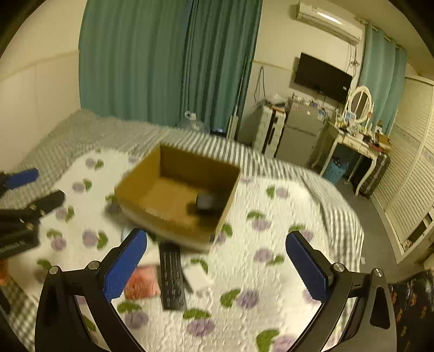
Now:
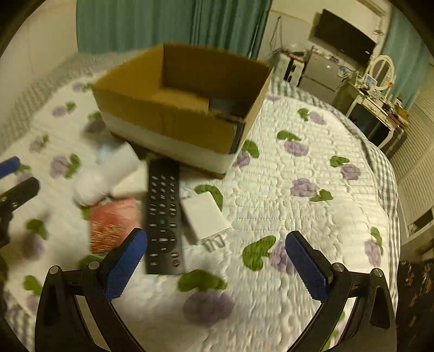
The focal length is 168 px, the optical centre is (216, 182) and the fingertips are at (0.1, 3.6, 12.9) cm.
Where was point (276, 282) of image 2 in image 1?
[239, 313]
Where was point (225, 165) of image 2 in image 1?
[208, 247]
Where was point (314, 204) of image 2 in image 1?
[268, 266]
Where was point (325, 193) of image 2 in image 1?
[278, 258]
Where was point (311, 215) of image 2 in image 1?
[265, 274]
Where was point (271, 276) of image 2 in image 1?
[236, 310]
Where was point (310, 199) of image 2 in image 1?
[266, 263]
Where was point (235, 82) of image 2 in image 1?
[215, 178]
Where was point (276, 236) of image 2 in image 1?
[241, 288]
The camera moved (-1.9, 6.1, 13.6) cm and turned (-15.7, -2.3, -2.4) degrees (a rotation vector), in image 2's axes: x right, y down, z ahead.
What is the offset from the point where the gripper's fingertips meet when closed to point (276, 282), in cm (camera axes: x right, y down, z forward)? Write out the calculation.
Match in image 1: (239, 313)
Lens distortion: too large to triangulate
Depth by eye ~ 14.0 cm
Right of the camera ~ 6.0 cm
Down from the camera ~ 10.1 cm
From the fingertips = (right, down, depth) - fingertips = (6.0, 10.1, 14.0) - (0.1, 3.6, 12.9) = (5.9, 6.5, 1.1) cm
Between the fingers? no
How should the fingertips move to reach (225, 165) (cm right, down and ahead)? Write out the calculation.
Match in image 1: (208, 247)
Lens distortion: too large to triangulate
Depth by eye ~ 20.4 cm
Right of the camera = (x - centre x) * depth / focal length = (225 - 216) * 20.4 / 168 = 1.1 cm
Down from the camera = (y - centre y) * depth / focal length = (165 - 182) * 20.4 / 168 = -2.1 cm
From the fingertips = (right, down, depth) - fingertips = (1.1, -2.1, 20.4) - (0.1, 3.6, 12.9) = (1.0, -5.7, 7.5) cm
Between the fingers? no
